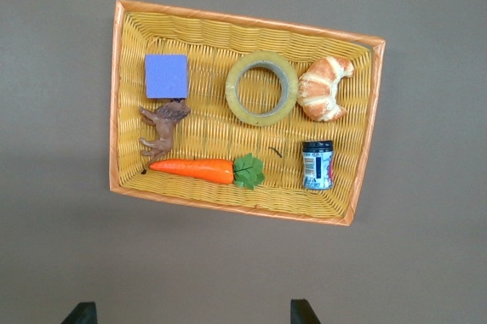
1. The basket at [213, 39] or the tape, which is larger in reality?
A. the basket
B. the tape
A
2. Which horizontal direction in the frame leads the tape to the purple cube at [166, 70]?
A. right
B. left
B
3. Is the purple cube at [166, 70] too wide to go between the gripper's fingers at their full opening of 100 mm?
A. Yes
B. No
B
